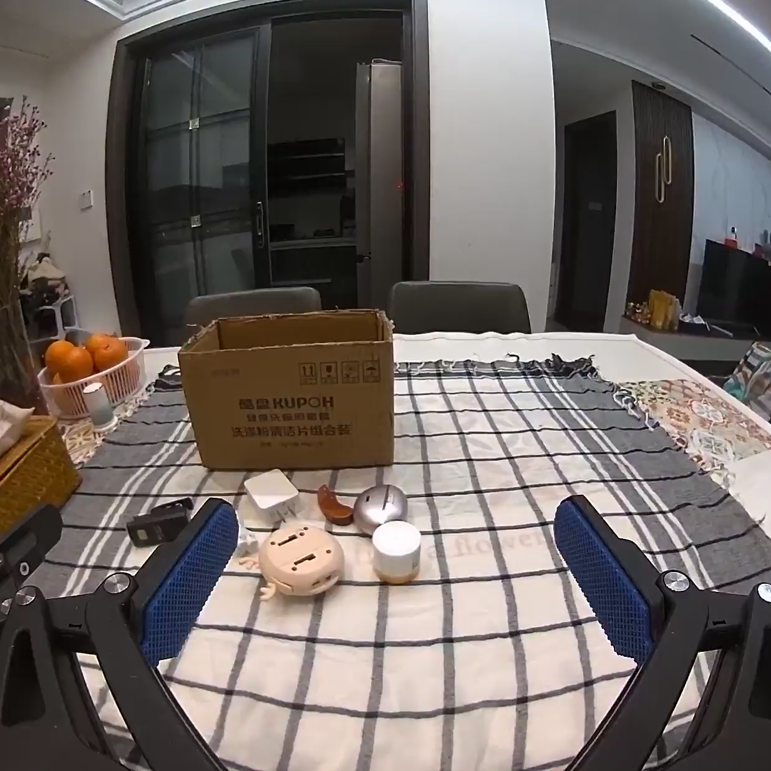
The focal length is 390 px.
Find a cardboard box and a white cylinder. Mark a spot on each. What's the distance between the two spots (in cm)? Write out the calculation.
Cardboard box: pixel (289, 392), depth: about 38.7 cm
White cylinder: pixel (397, 538), depth: about 29.5 cm
Offset in the image plane: about 16.1 cm
Depth offset = 38.7 - 29.5 = 9.2 cm
Total distance = sqrt(offset in the image plane^2 + depth offset^2) = sqrt(16.1^2 + 9.2^2) = 18.5 cm
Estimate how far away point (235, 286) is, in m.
1.712
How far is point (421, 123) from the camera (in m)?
1.354
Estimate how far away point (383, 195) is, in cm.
169.9
